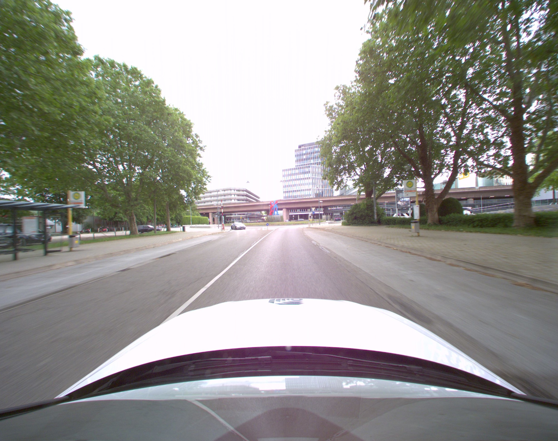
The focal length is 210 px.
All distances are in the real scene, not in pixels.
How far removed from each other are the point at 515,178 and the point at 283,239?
15.0 m

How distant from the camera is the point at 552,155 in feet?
43.7

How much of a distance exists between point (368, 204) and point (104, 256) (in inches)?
1203

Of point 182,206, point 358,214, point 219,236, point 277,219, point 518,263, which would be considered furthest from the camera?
point 277,219

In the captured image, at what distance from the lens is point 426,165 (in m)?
19.8

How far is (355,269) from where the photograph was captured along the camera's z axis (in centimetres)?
639

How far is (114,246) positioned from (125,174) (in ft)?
33.6

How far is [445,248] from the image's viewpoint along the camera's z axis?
26.3 feet

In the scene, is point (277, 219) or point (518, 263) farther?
point (277, 219)

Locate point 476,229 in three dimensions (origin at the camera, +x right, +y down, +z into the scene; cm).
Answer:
(1280, 70, 1381)

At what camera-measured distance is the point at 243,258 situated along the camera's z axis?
8.52 meters

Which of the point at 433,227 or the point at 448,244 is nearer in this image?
the point at 448,244

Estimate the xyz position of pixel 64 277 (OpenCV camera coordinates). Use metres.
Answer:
(-7.20, 1.88, 6.87)

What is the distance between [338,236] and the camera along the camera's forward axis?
17.5 m

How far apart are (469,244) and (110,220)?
6085cm

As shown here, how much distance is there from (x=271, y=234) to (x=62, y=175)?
2100 centimetres

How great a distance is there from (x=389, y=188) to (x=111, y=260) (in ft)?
109

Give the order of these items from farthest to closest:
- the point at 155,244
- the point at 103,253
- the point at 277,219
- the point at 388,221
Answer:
the point at 277,219 → the point at 388,221 → the point at 155,244 → the point at 103,253

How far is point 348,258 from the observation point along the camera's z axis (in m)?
7.98

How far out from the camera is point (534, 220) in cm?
1253

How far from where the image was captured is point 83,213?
3807 cm

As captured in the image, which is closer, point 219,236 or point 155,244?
point 155,244

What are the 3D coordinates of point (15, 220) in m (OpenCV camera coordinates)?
(-12.04, 0.04, 9.40)
